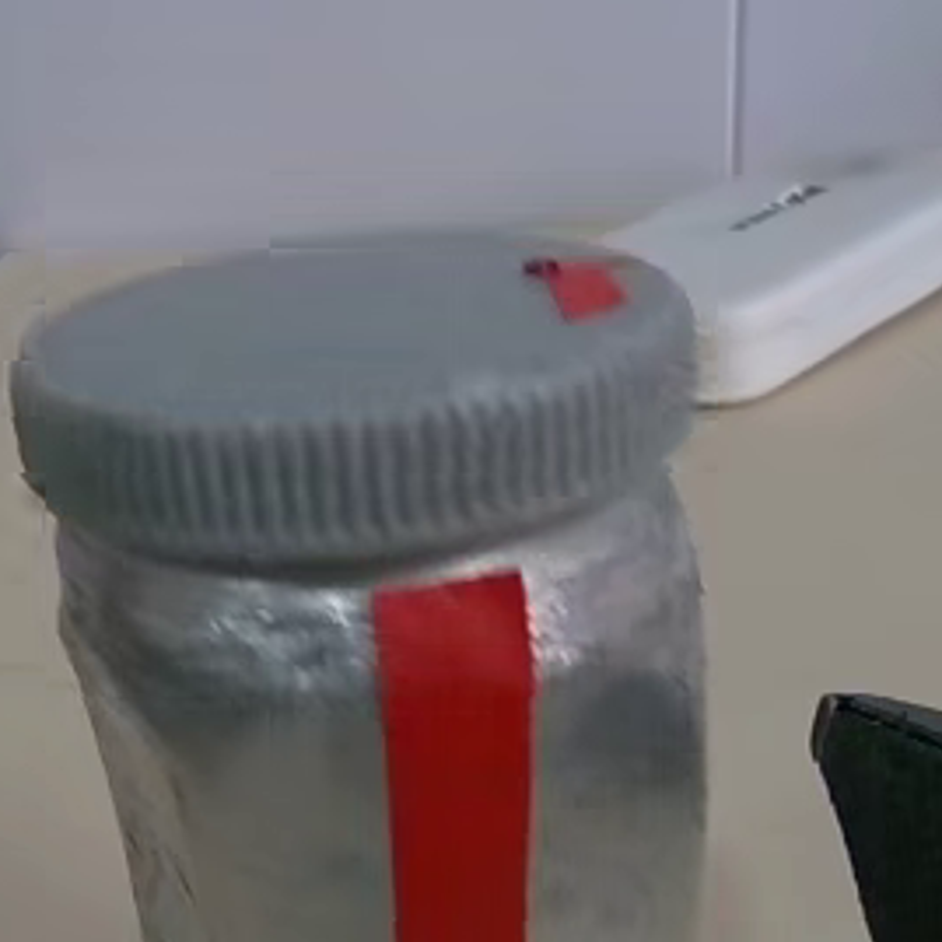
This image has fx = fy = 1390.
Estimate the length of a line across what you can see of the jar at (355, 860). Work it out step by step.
Actual size ≈ 4.4 cm
Endpoints: (132, 868), (699, 850)
Apparent size = √((699 − 132)² + (868 − 850)²) = 567 px
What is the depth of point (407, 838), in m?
0.09
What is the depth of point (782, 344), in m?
0.40
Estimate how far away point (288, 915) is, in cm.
9.7
